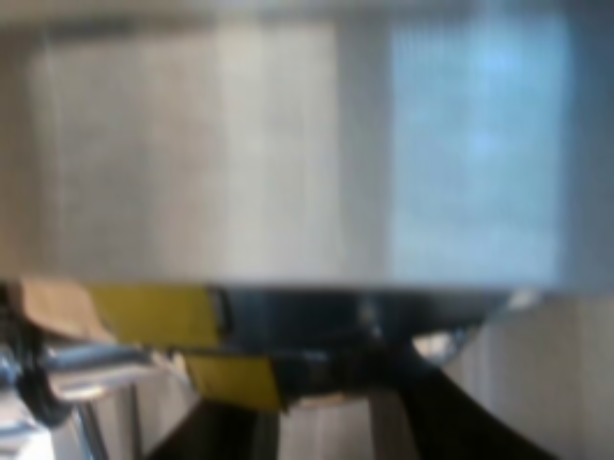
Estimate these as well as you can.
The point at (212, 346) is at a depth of 6.4 cm.
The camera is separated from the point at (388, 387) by 7.0 cm.
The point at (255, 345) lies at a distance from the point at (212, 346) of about 0.5 cm.
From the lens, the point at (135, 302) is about 6.3 cm away.
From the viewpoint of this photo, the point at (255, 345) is 6.4 cm away.
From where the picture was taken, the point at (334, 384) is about 6.7 cm away.
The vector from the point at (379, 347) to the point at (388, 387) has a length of 0.6 cm.
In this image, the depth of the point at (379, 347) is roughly 6.6 cm.
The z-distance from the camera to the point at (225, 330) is 6.3 cm.
